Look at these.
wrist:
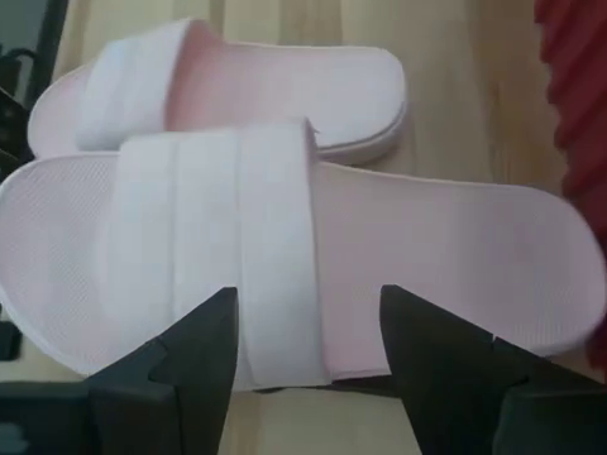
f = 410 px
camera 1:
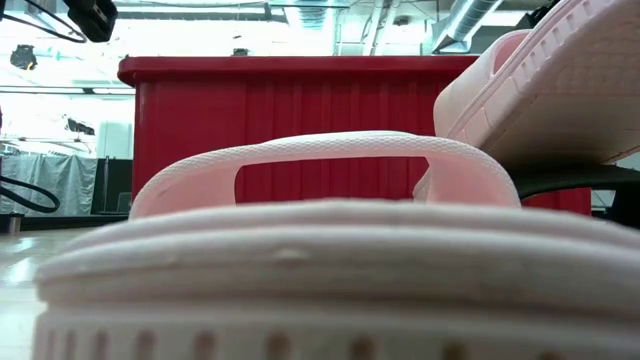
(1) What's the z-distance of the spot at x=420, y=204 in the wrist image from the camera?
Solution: 7.3 in
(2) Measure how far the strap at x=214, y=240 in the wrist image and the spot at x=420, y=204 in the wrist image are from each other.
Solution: 3.8 in
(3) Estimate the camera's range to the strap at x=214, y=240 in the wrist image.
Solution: 5.4 in
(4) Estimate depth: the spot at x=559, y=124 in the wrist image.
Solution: 10.2 in
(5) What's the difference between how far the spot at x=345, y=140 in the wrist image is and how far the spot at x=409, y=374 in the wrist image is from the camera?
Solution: 6.1 in
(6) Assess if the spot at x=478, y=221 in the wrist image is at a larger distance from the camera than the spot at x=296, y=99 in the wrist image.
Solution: nope
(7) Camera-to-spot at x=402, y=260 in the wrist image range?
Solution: 6.8 in
